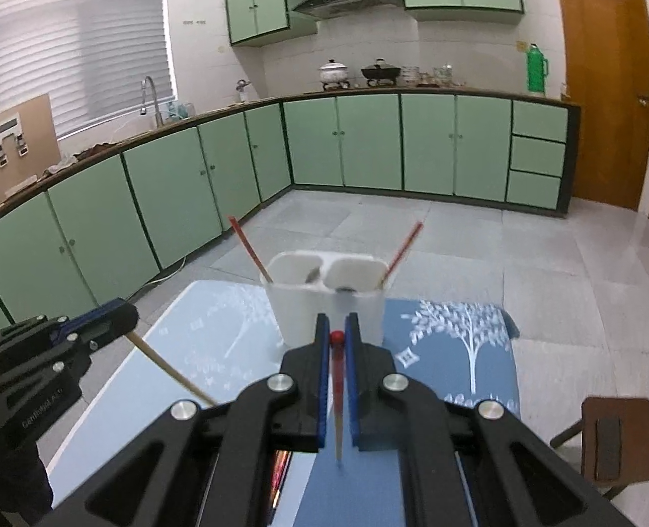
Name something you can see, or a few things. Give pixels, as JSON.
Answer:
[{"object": "white two-compartment plastic holder", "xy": [327, 306]}]

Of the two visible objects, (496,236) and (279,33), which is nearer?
(496,236)

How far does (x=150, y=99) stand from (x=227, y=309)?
77.56 inches

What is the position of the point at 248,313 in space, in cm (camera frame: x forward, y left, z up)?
(50.5, 12.8, -8.5)

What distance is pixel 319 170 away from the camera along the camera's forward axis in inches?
92.20

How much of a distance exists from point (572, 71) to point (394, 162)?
165.6 centimetres

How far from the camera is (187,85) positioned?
6.316ft

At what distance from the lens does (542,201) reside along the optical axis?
1631 millimetres

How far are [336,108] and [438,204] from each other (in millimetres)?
984

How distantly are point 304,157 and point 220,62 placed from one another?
45.53 inches

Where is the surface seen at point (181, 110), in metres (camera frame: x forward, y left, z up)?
(1.894, 1.068, 1.106)

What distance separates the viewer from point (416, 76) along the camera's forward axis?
1.72m

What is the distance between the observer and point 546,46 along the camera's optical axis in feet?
4.54

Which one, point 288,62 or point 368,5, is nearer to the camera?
point 368,5

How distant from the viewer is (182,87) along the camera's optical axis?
1890mm

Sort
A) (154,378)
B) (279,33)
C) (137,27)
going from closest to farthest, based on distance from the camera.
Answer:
(154,378), (137,27), (279,33)

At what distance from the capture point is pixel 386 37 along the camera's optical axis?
6.393 feet

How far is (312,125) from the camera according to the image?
2147 mm
